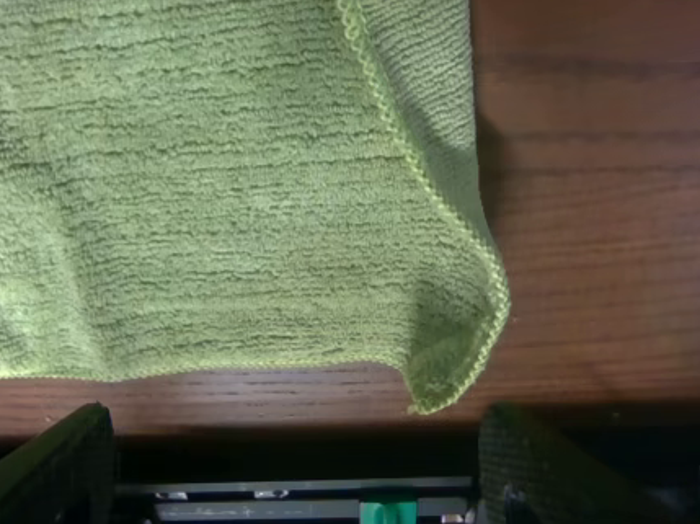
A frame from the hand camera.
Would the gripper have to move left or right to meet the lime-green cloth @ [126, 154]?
left
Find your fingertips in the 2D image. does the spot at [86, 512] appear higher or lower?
lower
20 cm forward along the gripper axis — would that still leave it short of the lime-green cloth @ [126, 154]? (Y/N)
N
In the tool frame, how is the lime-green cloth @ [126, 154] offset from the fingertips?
4.9 cm to the left, 3.2 cm up, 8.1 cm forward
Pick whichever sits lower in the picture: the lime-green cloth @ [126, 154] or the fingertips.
the fingertips
